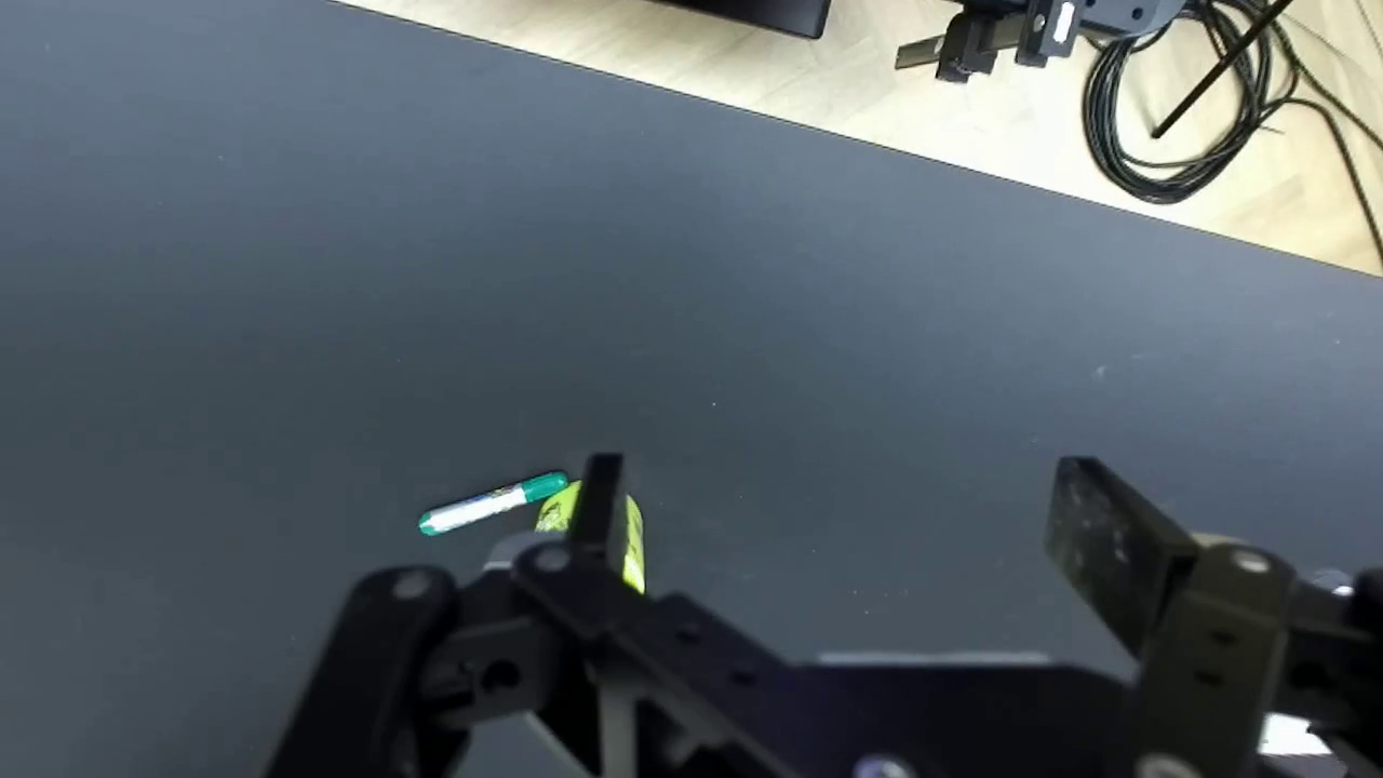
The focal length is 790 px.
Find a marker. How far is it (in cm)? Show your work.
Location: (458, 514)
Edges: (420, 527), (566, 478)
Apparent size = √((566 − 420)² + (527 − 478)²) = 154 px
Physical size ≈ 11.9 cm
Distance = focal length × physical size ÷ apparent size = 790 × 11.9 ÷ 154 = 61.0 cm
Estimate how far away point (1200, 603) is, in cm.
10.0
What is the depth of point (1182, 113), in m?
1.378
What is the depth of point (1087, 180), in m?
1.408
